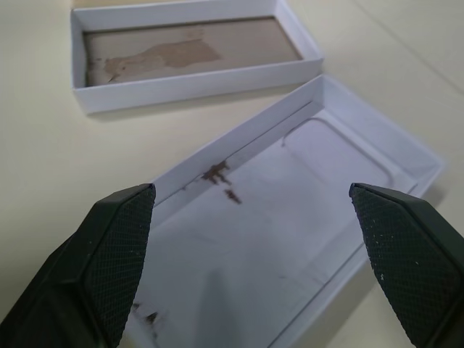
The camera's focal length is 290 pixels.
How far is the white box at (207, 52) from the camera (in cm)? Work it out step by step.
Real size ≈ 20.7 cm
Edge pixels: (71, 61), (315, 45)
Size in pixels = √((315 - 71)² + (61 - 45)²) = 245 px
Depth = focal length · real size / size in pixels = 290 · 20.7 / 245 = 24.5 cm
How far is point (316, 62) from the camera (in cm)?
24.3
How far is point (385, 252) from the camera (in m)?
0.080
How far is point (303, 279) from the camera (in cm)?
16.4
